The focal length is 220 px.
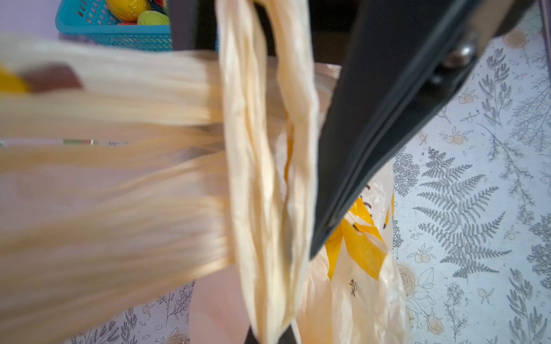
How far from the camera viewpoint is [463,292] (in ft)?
0.86

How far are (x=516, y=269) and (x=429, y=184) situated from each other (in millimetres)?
127

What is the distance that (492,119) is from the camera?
30.0cm

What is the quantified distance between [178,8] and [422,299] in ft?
1.15

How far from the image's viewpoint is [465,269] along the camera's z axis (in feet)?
0.87

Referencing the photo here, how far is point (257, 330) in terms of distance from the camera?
0.06 metres

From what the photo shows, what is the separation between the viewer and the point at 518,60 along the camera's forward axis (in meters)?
0.31

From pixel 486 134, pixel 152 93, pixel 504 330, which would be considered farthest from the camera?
pixel 486 134

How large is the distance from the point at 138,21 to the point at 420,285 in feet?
1.83

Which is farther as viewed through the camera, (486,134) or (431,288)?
(486,134)

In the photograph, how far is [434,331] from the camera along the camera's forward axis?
0.26m

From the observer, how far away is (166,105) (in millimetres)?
52

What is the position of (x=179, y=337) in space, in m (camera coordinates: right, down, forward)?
(-0.142, 0.228, 0.303)

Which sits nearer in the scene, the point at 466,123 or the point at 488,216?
the point at 488,216

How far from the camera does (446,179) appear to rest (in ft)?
0.96

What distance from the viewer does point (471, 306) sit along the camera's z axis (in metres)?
0.26

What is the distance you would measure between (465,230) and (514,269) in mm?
61

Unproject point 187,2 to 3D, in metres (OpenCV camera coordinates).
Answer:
(-0.024, -0.042, 0.059)

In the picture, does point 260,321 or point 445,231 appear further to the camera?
point 445,231

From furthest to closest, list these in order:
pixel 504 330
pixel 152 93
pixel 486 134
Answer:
pixel 486 134
pixel 504 330
pixel 152 93

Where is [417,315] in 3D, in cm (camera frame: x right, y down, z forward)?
(17.6, 16.7, 26.3)

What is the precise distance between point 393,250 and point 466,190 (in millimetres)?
120

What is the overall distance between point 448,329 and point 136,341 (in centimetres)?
42.9
